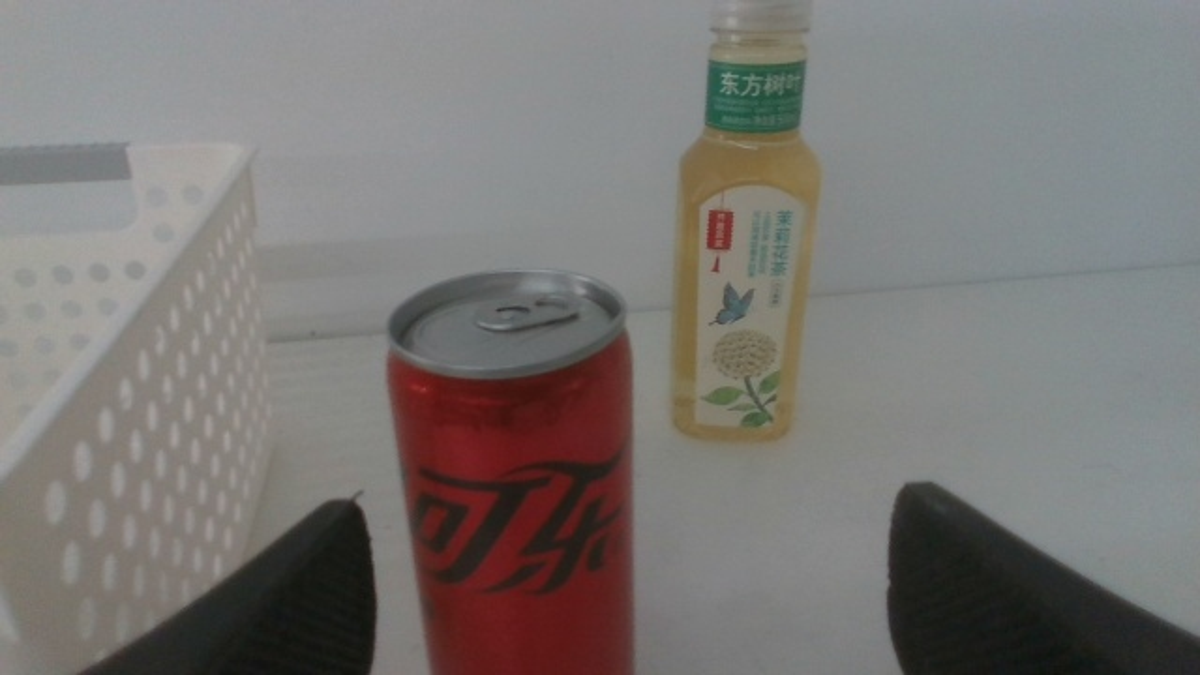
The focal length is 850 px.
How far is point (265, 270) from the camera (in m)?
0.508
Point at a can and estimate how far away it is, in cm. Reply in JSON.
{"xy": [514, 467], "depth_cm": 17.4}
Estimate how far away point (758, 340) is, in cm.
37.2
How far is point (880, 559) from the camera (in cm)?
33.7
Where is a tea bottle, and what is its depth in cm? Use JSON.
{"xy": [749, 237], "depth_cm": 34.8}
